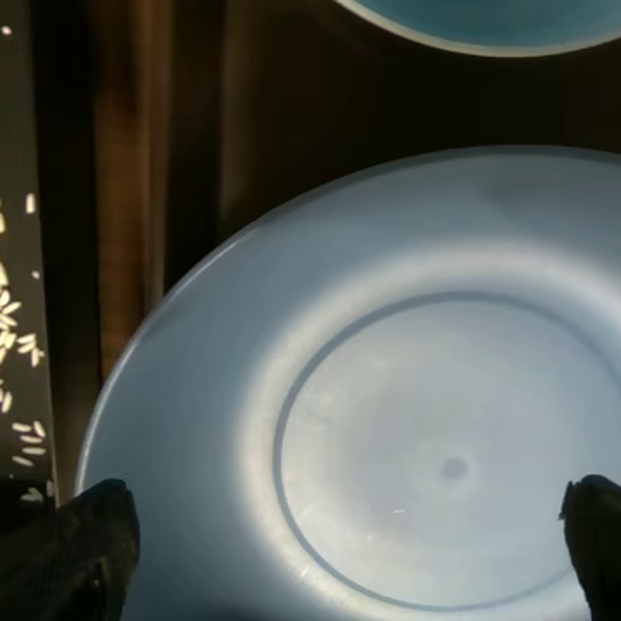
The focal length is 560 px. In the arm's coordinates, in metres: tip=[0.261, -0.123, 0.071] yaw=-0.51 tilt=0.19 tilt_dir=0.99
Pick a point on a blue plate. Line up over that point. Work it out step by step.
Blue plate: at (509, 319)
Where the gripper would land: (341, 352)
Offset right in the picture ≈ 0.051 m
Offset up in the picture ≈ 0.011 m
Picture right, in the arm's axes = (cos(yaw), sin(yaw)) = (cos(-0.51), sin(-0.51)) = (0.873, -0.488)
Picture up, in the arm's axes = (-sin(yaw), cos(yaw)) = (0.488, 0.873)
Move = offset right × picture right + offset up × picture up = 0.051 × (0.873, -0.488) + 0.011 × (0.488, 0.873) = (0.050, -0.015) m
Target = tip + move = (0.261, -0.123) + (0.050, -0.015) = (0.311, -0.138) m
Length of the move = √(0.050² + (-0.015)²) = 0.052 m
Already lined up (within 0.02 m)? 0.052 ≥ 0.02, so no
